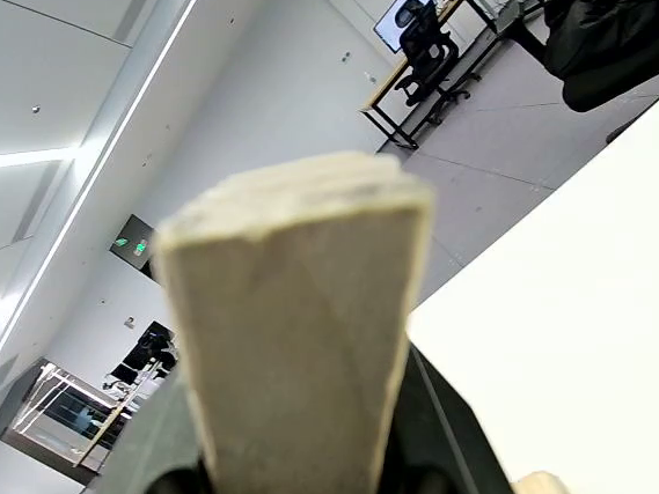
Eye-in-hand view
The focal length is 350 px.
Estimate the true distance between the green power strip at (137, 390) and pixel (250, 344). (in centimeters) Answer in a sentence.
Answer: The camera can't see the green power strip from here.
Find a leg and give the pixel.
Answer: (295, 346)
